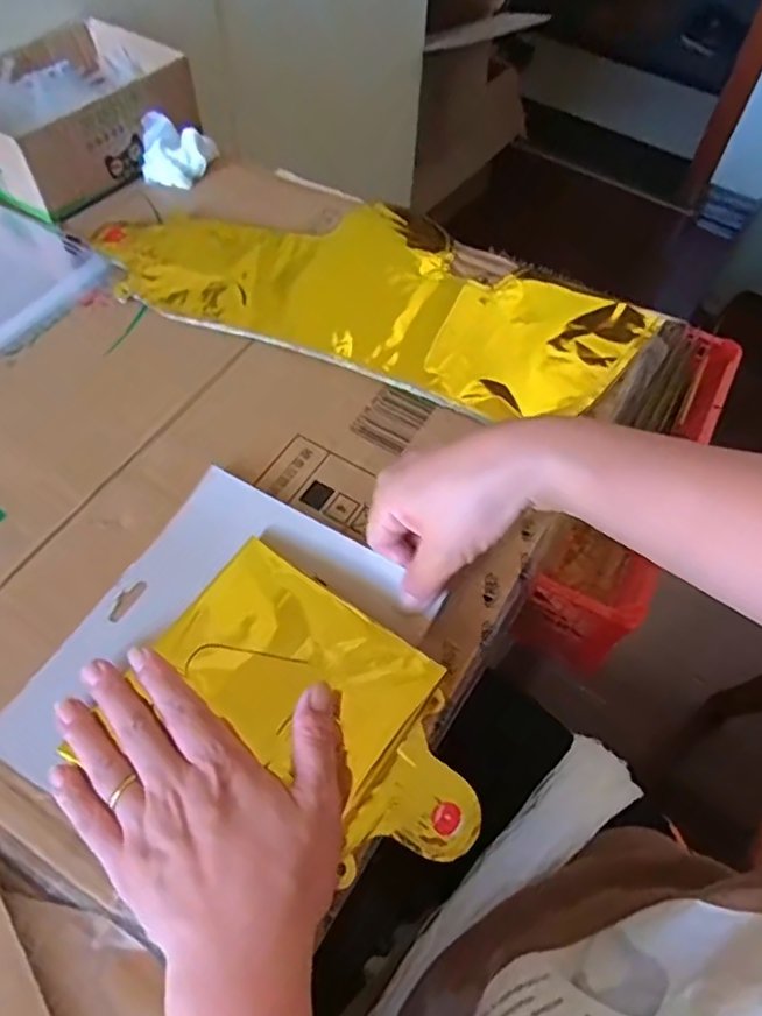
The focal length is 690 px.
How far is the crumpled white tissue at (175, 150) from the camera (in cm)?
58.6
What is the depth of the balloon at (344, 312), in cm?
52.6
